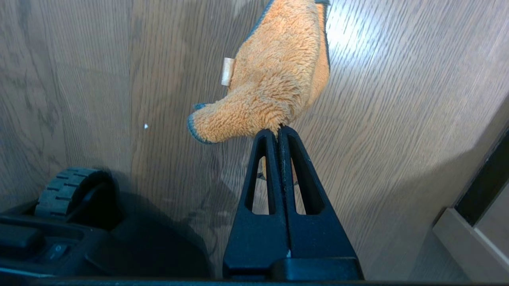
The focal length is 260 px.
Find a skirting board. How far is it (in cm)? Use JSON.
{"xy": [483, 261], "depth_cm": 38.4}
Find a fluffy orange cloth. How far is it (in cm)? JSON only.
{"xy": [280, 78], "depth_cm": 14.9}
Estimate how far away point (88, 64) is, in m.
0.431
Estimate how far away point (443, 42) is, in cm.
38.0
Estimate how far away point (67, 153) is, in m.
0.506
